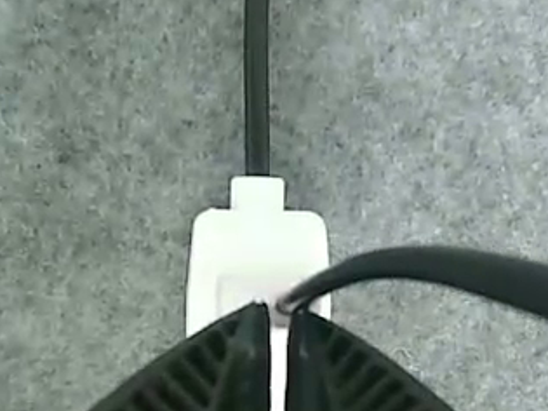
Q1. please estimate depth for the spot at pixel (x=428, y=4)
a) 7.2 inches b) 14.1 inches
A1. a)

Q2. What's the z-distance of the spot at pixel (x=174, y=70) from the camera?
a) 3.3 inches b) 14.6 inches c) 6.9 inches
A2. c)

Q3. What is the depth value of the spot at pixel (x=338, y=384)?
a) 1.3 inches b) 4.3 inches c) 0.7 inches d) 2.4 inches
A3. b)

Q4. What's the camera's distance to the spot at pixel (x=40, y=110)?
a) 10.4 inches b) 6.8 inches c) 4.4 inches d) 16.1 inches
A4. b)

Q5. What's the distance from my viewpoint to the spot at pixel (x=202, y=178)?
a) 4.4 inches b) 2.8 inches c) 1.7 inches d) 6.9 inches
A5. d)

